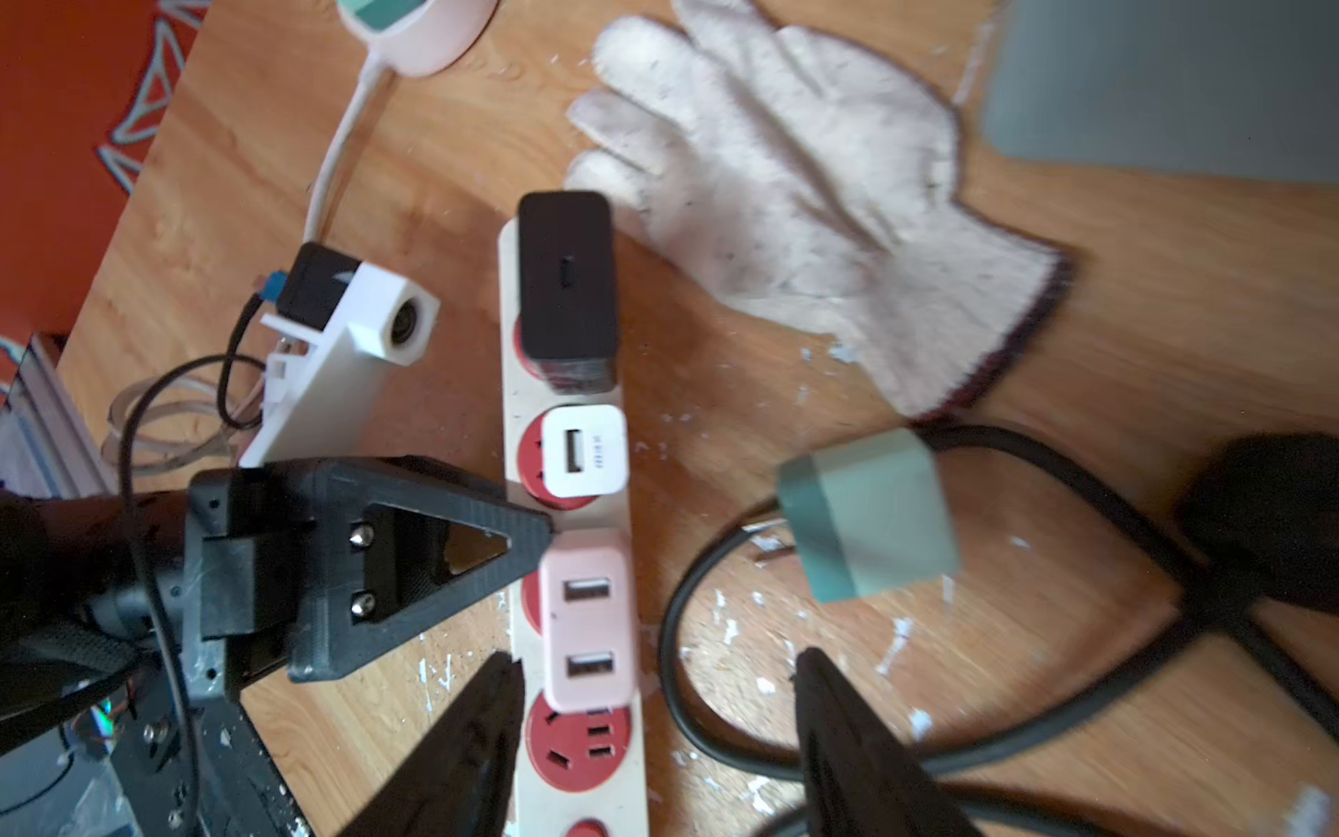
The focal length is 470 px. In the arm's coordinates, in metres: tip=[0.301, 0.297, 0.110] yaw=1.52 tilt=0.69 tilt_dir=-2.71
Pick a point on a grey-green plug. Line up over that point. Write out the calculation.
Grey-green plug: pixel (869, 515)
Where the gripper would land: (747, 581)
Gap right in the image: about 0.044 m
Gap up in the image: about 0.027 m
Image right, in the arm's axes = (cos(yaw), sin(yaw)) = (cos(1.52), sin(1.52)) = (0.051, 0.999)
Image up, in the arm's axes = (-sin(yaw), cos(yaw)) = (-0.999, 0.051)
Move = gap right * image right + gap up * image up = 0.044 * (0.051, 0.999) + 0.027 * (-0.999, 0.051) = (-0.025, 0.045) m
New position = tip + move = (0.301, 0.297) + (-0.025, 0.045) = (0.276, 0.342) m
Length of the move = sqrt((-0.025)^2 + 0.045^2) = 0.051 m
Lined up already (within 0.02 m)? 0.051 >= 0.02, so no
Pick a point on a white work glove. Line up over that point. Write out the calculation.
White work glove: pixel (782, 182)
Where the gripper would land: (747, 581)
Gap right in the image: about 0.021 m
Gap up in the image: about 0.138 m
Image right, in the arm's axes = (cos(yaw), sin(yaw)) = (cos(1.52), sin(1.52)) = (0.051, 0.999)
Image up, in the arm's axes = (-sin(yaw), cos(yaw)) = (-0.999, 0.051)
Move = gap right * image right + gap up * image up = 0.021 * (0.051, 0.999) + 0.138 * (-0.999, 0.051) = (-0.137, 0.028) m
New position = tip + move = (0.301, 0.297) + (-0.137, 0.028) = (0.164, 0.325) m
Length of the move = sqrt((-0.137)^2 + 0.028^2) = 0.140 m
Lined up already (within 0.02 m)? 0.140 >= 0.02, so no
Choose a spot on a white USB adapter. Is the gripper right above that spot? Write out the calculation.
White USB adapter: pixel (584, 448)
Where the gripper would land: (747, 581)
Gap right in the image: about -0.036 m
Gap up in the image: about 0.045 m
Image right, in the arm's axes = (cos(yaw), sin(yaw)) = (cos(1.52), sin(1.52)) = (0.051, 0.999)
Image up, in the arm's axes = (-sin(yaw), cos(yaw)) = (-0.999, 0.051)
Move = gap right * image right + gap up * image up = -0.036 * (0.051, 0.999) + 0.045 * (-0.999, 0.051) = (-0.047, -0.034) m
New position = tip + move = (0.301, 0.297) + (-0.047, -0.034) = (0.254, 0.263) m
Length of the move = sqrt((-0.047)^2 + (-0.034)^2) = 0.058 m
Lined up (within 0.02 m)? 0.058 >= 0.02, so no
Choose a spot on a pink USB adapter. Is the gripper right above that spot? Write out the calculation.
Pink USB adapter: pixel (588, 617)
Where the gripper would land: (747, 581)
Gap right in the image: about -0.029 m
Gap up in the image: about 0.003 m
Image right, in the arm's axes = (cos(yaw), sin(yaw)) = (cos(1.52), sin(1.52)) = (0.051, 0.999)
Image up, in the arm's axes = (-sin(yaw), cos(yaw)) = (-0.999, 0.051)
Move = gap right * image right + gap up * image up = -0.029 * (0.051, 0.999) + 0.003 * (-0.999, 0.051) = (-0.004, -0.029) m
New position = tip + move = (0.301, 0.297) + (-0.004, -0.029) = (0.297, 0.268) m
Length of the move = sqrt((-0.004)^2 + (-0.029)^2) = 0.029 m
Lined up (within 0.02 m)? 0.029 >= 0.02, so no
